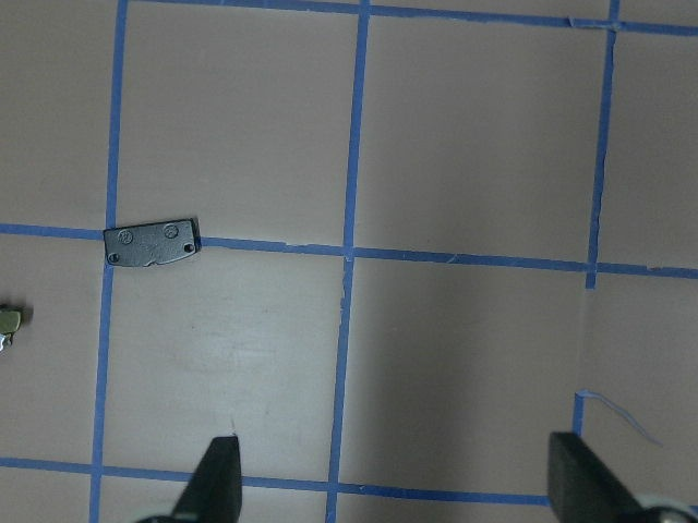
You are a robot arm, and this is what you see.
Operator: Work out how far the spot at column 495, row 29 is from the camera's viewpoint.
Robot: approx. 49.8 cm
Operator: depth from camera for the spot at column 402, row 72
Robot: approx. 50.0 cm
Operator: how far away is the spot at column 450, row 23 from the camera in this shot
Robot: approx. 49.8 cm
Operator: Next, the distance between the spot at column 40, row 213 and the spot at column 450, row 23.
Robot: approx. 45.0 cm
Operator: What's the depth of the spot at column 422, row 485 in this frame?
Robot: approx. 51.2 cm
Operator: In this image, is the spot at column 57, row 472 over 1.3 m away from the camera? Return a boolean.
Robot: false
